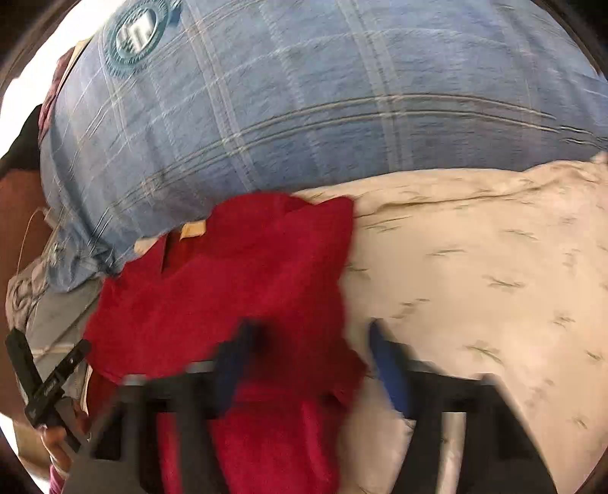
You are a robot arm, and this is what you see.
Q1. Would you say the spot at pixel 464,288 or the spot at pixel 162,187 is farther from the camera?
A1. The spot at pixel 162,187

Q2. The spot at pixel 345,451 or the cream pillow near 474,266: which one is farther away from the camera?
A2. The cream pillow near 474,266

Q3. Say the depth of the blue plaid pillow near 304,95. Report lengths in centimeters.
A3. ~15.9 centimetres

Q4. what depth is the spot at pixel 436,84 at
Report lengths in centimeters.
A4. ~12.6 centimetres

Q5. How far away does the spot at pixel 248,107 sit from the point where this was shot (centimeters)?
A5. ~17.2 centimetres

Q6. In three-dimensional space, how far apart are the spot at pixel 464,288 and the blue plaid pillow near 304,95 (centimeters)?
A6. ~18.9 centimetres

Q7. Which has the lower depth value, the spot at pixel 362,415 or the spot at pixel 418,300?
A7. The spot at pixel 362,415

